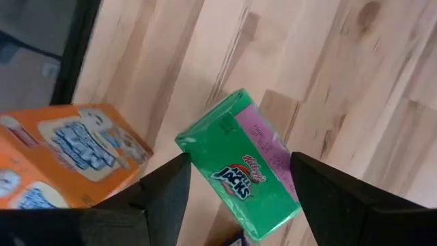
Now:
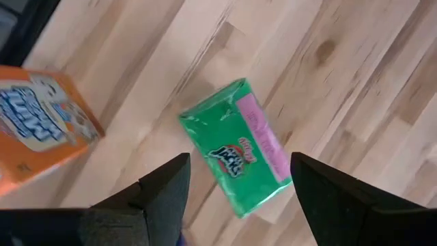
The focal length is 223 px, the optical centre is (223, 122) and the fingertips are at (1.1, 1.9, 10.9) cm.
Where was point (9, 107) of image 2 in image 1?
[66, 143]
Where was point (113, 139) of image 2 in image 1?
[161, 156]
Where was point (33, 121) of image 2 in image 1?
[88, 152]
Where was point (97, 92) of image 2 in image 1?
[138, 114]
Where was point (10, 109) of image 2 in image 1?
[67, 145]
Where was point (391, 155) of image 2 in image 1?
out of view
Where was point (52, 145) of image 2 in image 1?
[107, 172]
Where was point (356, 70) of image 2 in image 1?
[412, 28]
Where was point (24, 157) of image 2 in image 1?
[85, 189]
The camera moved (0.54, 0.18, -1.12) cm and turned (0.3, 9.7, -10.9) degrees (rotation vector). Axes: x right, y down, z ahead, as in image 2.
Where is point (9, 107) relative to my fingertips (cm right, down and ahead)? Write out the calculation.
Match in image 1: (66, 143)
Lens distortion: small
With the camera's turn undone = (66, 143) rotated by (-0.3, -9.7, 10.9) degrees = (0, 109)
Parallax in x = 0 - 9 = -9 px, too small to triangulate
Depth by eye ≈ 13.3 cm
Right of the camera = (x - centre x) * depth / focal length = (9 - 223) * 13.3 / 223 = -12.8 cm
Down from the camera = (y - centre y) * depth / focal length = (107 - 122) * 13.3 / 223 = -0.9 cm
From the fingertips = (right, down, depth) - fingertips = (-12.8, -0.9, 13.3) - (1.1, 1.9, 10.9) = (-13.9, -2.8, 2.4) cm
Between the fingers? no
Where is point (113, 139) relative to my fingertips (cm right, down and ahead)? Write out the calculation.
Match in image 1: (161, 156)
Lens distortion: small
With the camera's turn undone = (161, 156) rotated by (-0.3, -9.7, 10.9) degrees = (112, 143)
Parallax in y = 143 - 139 = 4 px, too small to triangulate
Depth by eye ≈ 23.2 cm
Right of the camera = (x - centre x) * depth / focal length = (113 - 223) * 23.2 / 223 = -11.4 cm
Down from the camera = (y - centre y) * depth / focal length = (139 - 122) * 23.2 / 223 = 1.8 cm
From the fingertips = (right, down, depth) - fingertips = (-11.4, 1.8, 23.2) - (1.1, 1.9, 10.9) = (-12.5, -0.1, 12.3) cm
Between the fingers? no
